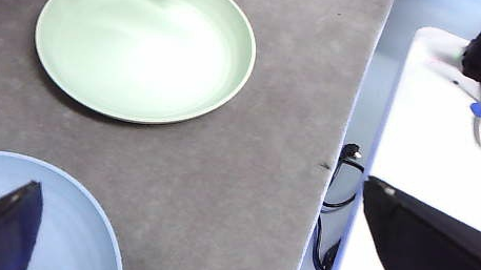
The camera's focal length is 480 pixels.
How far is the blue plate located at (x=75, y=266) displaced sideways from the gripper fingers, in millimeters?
I'd say 86 mm left.
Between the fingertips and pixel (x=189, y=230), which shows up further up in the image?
The fingertips are further up in the image.
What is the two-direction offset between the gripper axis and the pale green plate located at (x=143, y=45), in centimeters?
Move 5.8 cm left and 4.1 cm down.
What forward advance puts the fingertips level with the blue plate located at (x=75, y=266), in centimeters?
I'd say 14.7 cm.
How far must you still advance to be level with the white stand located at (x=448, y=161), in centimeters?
Roughly 27.2 cm.
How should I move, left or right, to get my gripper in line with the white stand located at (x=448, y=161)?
Right!
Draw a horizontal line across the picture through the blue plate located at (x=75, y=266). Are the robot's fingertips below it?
No.
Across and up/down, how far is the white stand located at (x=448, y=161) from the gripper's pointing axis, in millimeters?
It's 221 mm right and 133 mm down.
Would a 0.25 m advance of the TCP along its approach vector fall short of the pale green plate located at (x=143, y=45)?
Yes.
